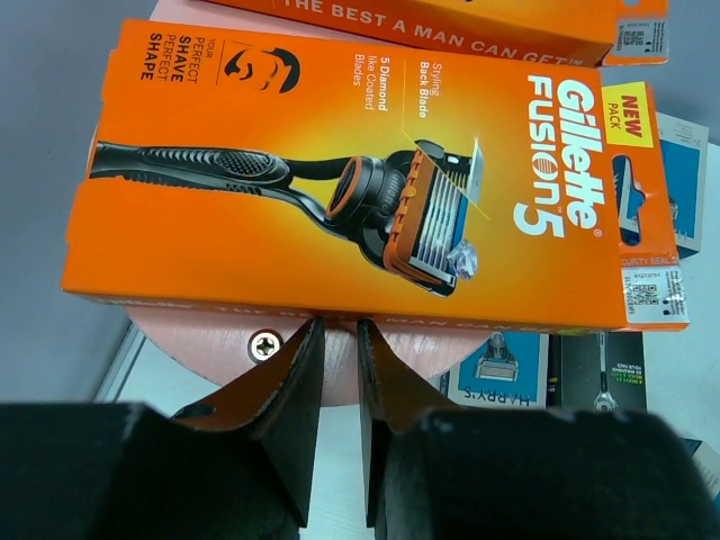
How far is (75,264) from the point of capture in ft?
0.425

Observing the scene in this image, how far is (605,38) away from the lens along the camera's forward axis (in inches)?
6.41

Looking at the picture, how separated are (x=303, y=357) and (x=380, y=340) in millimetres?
24

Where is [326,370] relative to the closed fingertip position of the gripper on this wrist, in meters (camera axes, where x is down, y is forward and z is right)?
(0.017, 0.007, -0.006)

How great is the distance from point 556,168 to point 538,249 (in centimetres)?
3.0

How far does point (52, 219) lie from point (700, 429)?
0.706 meters

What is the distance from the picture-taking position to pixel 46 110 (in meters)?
0.299

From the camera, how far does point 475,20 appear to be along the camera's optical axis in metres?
0.161

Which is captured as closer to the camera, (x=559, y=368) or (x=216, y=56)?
(x=216, y=56)

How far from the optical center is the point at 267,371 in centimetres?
9.5

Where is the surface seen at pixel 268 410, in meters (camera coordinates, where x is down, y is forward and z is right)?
(0.022, 0.073, -0.015)

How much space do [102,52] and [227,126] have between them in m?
0.267

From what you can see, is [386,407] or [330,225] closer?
[386,407]

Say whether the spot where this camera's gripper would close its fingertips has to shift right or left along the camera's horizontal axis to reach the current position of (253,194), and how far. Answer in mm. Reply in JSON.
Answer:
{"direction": "left", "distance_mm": 28}

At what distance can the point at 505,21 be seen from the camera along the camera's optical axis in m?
0.160

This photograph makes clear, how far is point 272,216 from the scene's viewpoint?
0.455 ft

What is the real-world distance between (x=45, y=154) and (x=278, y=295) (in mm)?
280

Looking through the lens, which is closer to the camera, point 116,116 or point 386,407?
point 386,407

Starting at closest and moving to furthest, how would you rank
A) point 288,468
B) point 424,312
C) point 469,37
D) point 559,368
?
point 288,468 < point 424,312 < point 469,37 < point 559,368

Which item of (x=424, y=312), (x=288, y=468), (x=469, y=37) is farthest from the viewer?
(x=469, y=37)

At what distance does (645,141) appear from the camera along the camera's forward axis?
0.159 meters

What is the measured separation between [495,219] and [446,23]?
0.080 metres

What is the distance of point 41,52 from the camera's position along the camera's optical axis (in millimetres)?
280

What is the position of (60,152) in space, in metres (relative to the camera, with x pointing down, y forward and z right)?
(-0.090, 0.322, -0.219)

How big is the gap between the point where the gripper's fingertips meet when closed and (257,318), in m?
0.031

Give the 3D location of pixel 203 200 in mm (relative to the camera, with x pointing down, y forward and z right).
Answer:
(-23, 138, -48)

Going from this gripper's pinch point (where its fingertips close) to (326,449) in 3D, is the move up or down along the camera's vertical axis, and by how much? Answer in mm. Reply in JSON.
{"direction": "down", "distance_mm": 174}
